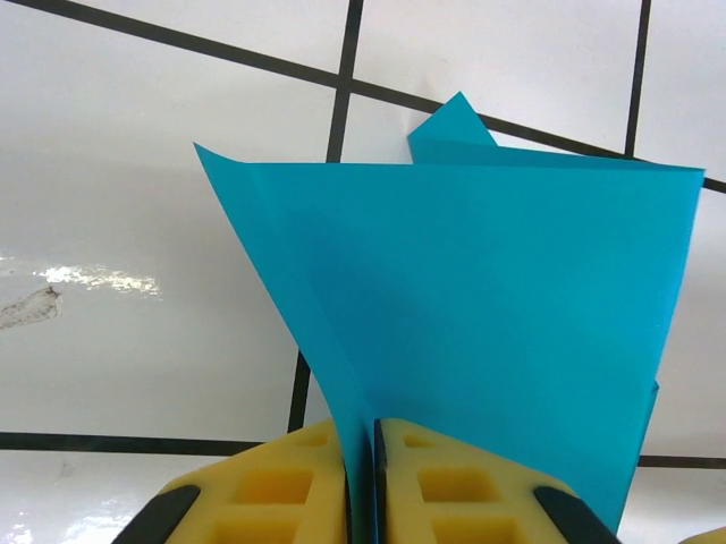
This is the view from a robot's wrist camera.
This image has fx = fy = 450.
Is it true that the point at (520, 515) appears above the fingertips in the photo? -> no
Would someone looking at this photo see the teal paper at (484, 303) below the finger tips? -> no
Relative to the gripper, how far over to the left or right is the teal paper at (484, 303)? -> right 3.4cm
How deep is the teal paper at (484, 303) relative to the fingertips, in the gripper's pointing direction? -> 4.5cm
